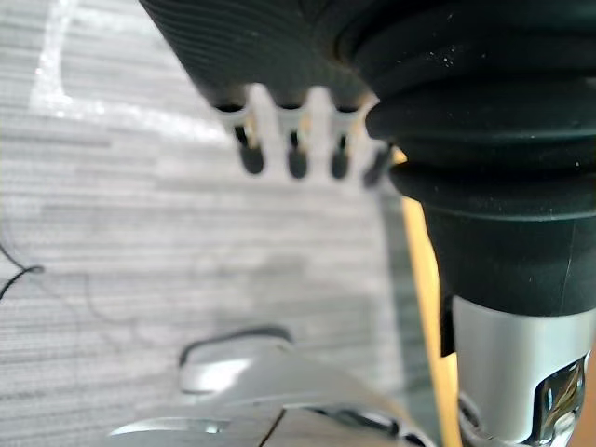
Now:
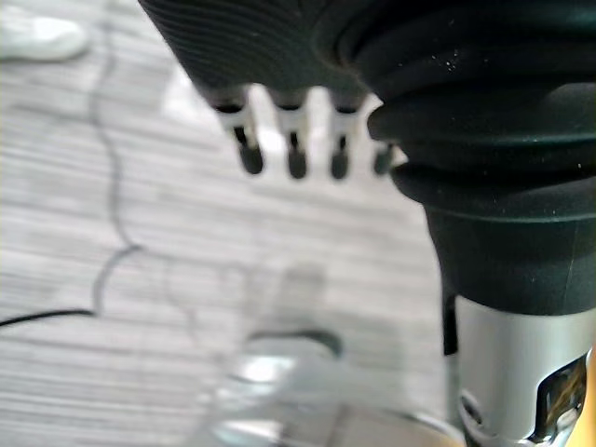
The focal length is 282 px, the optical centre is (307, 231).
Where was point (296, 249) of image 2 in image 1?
[225, 242]
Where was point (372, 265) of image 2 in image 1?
[309, 245]
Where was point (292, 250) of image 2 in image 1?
[221, 244]
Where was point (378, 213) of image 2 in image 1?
[308, 191]
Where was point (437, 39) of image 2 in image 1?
on the gripper
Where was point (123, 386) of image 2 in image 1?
[42, 432]
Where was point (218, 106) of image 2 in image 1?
on the gripper
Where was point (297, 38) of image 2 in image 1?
on the gripper
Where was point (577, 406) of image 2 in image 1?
on the gripper
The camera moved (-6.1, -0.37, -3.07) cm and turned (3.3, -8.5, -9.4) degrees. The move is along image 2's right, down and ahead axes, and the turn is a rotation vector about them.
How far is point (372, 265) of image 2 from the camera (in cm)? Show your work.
Match in image 1: (309, 245)
Lens distortion: small
With the camera's turn undone = (309, 245) rotated by (-3.3, 8.5, 9.4) degrees = (347, 265)
Disparity in x = 347 − 372 = -25 px
Pixels from centre = 347 − 307 = 40 px
Depth = (focal length × move right − pixels from centre × move ahead) ÷ disparity = (282 × (-6.1) − 40 × (-3.07)) ÷ (-25) = (-1720.2 − (-122.8)) ÷ (-25) = -1597.4 ÷ (-25) = 63.9 cm
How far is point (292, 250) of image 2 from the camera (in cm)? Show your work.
Match in image 1: (221, 244)
Lens distortion: small
With the camera's turn undone = (221, 244) rotated by (-3.3, 8.5, 9.4) degrees = (262, 249)
Disparity in x = 262 − 292 = -30 px
Pixels from centre = 262 − 307 = -45 px
Depth = (focal length × move right − pixels from centre × move ahead) ÷ disparity = (282 × (-6.1) − (-45) × (-3.07)) ÷ (-30) = (-1720.2 − 138.15) ÷ (-30) = -1858.35 ÷ (-30) = 61.9 cm
